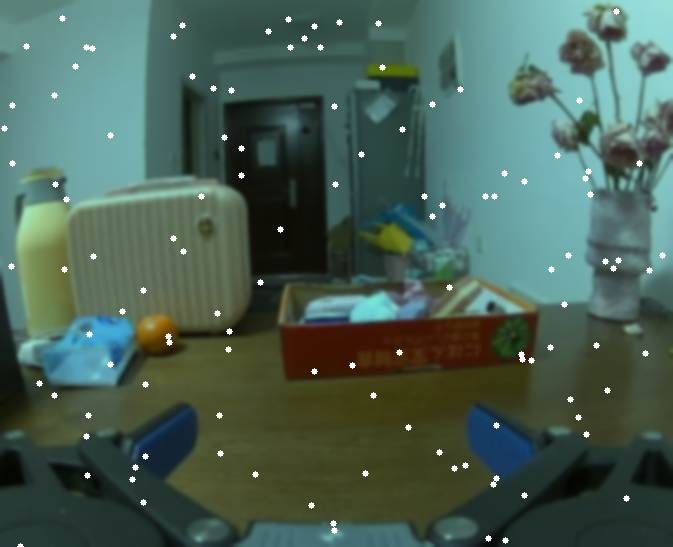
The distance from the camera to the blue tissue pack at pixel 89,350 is 45 cm.
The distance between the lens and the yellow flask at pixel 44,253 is 62 cm.
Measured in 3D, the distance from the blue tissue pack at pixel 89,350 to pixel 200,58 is 415 cm.
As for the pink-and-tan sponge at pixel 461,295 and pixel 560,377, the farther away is the pink-and-tan sponge at pixel 461,295.
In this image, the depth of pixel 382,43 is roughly 355 cm.
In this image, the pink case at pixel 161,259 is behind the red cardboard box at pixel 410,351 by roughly 13 cm.
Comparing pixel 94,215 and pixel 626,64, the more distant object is pixel 626,64.
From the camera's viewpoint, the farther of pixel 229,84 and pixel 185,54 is pixel 229,84.
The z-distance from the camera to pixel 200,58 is 375 cm.
